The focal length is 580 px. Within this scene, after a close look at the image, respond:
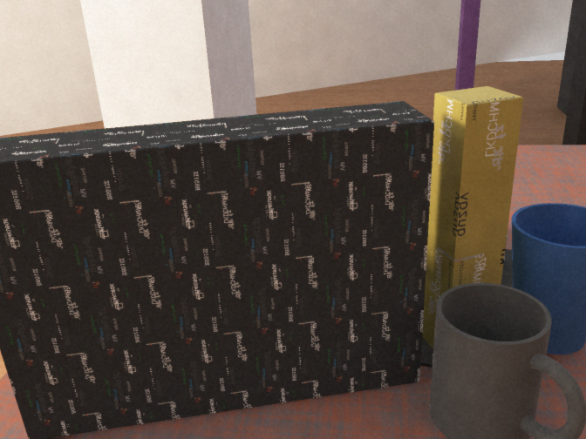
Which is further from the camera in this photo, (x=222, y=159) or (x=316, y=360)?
(x=316, y=360)

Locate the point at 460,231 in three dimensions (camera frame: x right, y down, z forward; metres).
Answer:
(0.119, 0.008, 0.414)

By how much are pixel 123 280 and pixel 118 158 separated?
0.266 ft

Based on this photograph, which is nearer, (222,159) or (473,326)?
(222,159)

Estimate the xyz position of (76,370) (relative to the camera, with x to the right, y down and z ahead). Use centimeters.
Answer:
(-14.6, 10.2, 38.9)

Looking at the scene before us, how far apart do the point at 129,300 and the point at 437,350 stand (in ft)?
0.672

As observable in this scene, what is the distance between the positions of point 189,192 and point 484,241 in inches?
8.58

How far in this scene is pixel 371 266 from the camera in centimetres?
39.4

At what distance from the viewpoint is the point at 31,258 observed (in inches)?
13.80

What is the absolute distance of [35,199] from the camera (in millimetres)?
336

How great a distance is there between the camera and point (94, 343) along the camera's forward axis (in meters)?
0.382

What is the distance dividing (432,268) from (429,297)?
0.092 ft

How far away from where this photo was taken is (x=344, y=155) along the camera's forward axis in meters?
0.357

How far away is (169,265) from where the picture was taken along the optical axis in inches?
14.49

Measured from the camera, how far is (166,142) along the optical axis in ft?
1.127

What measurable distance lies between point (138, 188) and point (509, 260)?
1.363 feet

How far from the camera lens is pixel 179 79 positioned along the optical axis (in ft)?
5.150

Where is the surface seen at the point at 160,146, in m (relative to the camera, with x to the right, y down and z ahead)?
(-0.077, -0.042, 0.337)

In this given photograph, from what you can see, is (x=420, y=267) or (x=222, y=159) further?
(x=420, y=267)

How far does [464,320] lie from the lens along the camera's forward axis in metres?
0.420

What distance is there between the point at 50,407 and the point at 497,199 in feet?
1.128
